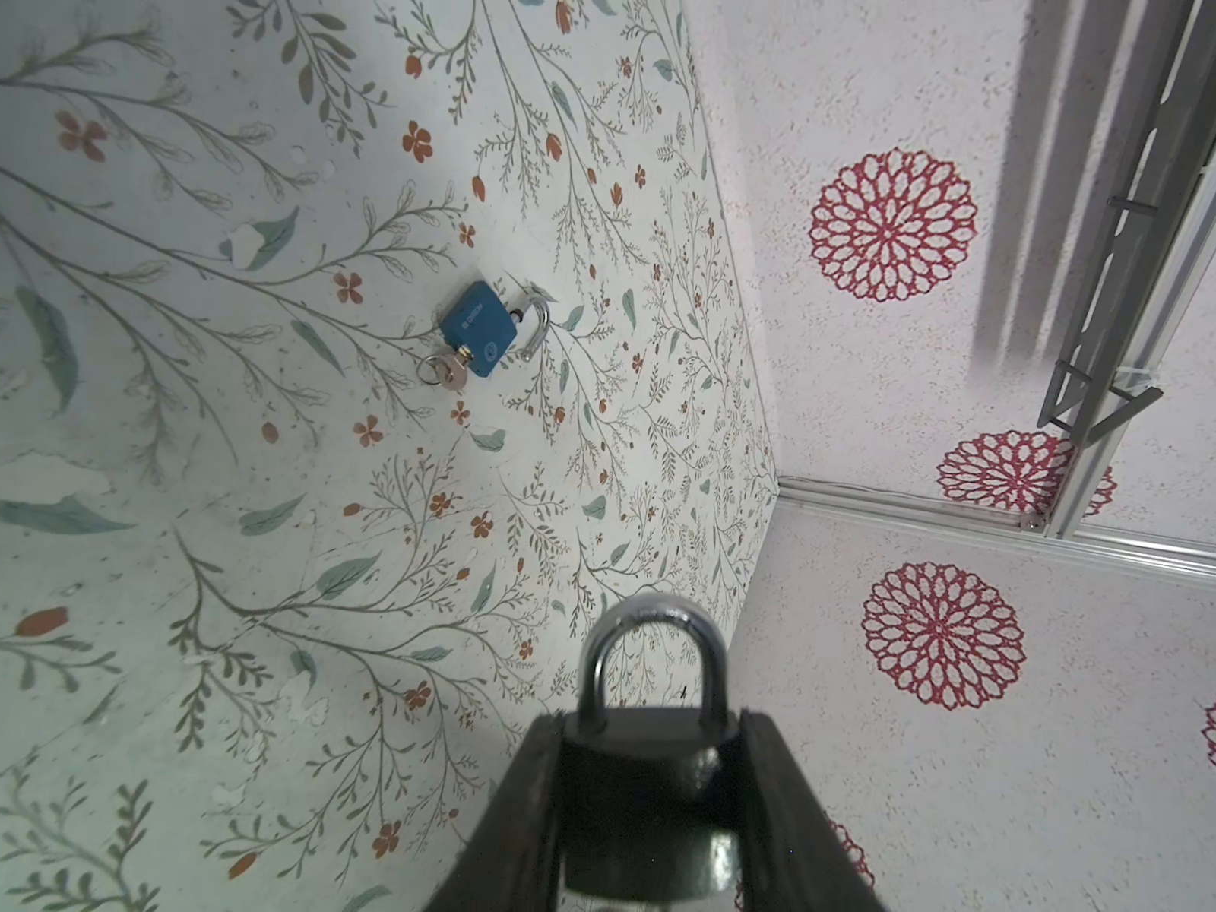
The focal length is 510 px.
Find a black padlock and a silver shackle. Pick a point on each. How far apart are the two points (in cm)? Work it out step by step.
Black padlock: at (651, 761), depth ≈ 8.0 cm
Silver shackle: at (651, 606), depth ≈ 9.4 cm
Offset in the image plane ≈ 1.9 cm
Depth offset = 9.4 − 8.0 = 1.4 cm
Straight-line distance = √(offset in the image plane² + depth offset²) = √(1.9² + 1.4²) = 2.4 cm
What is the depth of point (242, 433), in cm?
20.5
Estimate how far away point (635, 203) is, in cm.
42.2
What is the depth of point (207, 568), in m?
0.200
